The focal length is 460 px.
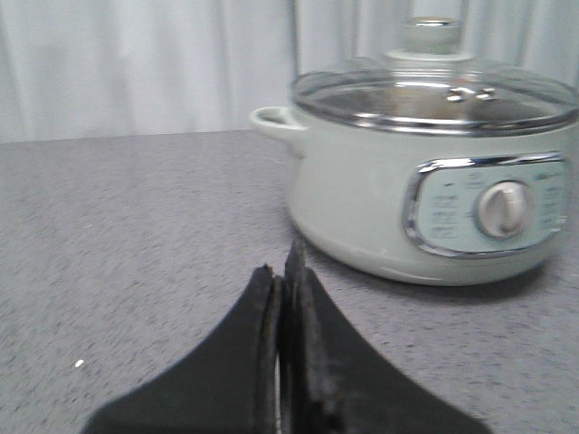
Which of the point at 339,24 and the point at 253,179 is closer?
the point at 253,179

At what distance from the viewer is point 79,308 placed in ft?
1.152

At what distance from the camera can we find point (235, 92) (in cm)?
73.9

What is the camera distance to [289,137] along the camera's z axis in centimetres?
35.9

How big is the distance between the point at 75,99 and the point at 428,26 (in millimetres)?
553

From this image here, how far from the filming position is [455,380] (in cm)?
28.6

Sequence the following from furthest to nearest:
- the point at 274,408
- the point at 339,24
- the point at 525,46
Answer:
1. the point at 525,46
2. the point at 339,24
3. the point at 274,408

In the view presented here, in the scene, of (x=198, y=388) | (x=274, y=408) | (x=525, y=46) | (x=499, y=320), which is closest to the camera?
(x=198, y=388)

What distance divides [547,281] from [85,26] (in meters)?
0.658

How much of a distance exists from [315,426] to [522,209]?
27.7 centimetres

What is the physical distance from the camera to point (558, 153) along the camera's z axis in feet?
1.024

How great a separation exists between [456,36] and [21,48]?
592 millimetres

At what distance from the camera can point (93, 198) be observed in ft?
1.731

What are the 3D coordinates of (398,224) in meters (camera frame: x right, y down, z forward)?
(0.077, 0.005, 0.325)

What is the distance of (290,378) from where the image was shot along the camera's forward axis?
0.341ft

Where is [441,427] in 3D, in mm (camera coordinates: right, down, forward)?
(18, 25, 57)

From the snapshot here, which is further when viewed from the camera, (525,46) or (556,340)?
(525,46)

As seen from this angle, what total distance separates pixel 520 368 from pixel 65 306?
321 millimetres

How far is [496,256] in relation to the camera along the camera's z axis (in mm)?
321

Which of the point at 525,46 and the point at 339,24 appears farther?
the point at 525,46

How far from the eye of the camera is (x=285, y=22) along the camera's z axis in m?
0.708

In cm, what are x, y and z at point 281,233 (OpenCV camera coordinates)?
(-0.8, 1.6, 45.1)

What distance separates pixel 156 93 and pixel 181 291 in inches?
17.83
